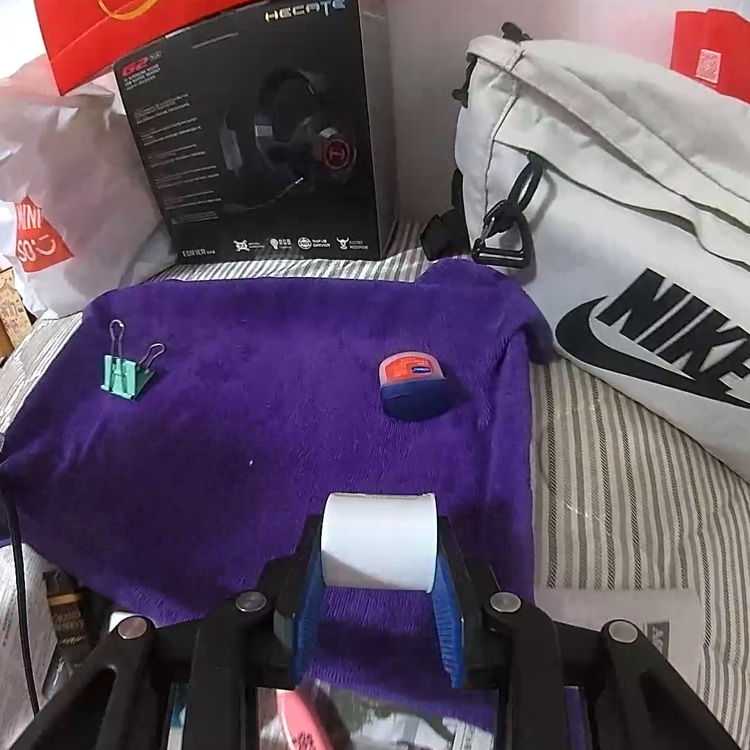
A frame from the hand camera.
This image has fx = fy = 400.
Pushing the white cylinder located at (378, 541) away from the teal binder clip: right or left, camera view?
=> right
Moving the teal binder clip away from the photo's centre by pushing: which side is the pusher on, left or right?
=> right
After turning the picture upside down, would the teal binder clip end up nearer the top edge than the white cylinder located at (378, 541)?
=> no
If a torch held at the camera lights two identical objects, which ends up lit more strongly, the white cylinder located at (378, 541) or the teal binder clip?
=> the white cylinder
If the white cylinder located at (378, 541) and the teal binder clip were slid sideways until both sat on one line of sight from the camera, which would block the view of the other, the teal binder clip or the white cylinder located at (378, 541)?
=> the white cylinder
